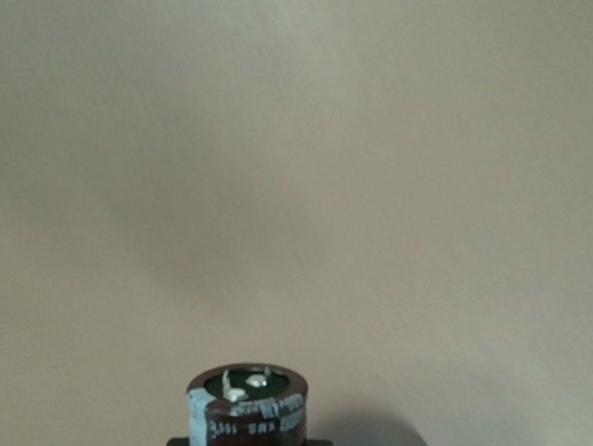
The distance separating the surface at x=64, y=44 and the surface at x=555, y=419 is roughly 30 cm.
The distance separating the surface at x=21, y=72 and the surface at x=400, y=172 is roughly 19 cm.
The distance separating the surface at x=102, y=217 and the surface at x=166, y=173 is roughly 4 cm.
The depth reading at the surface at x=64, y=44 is 29 cm.
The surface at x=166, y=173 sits 28 cm from the camera.
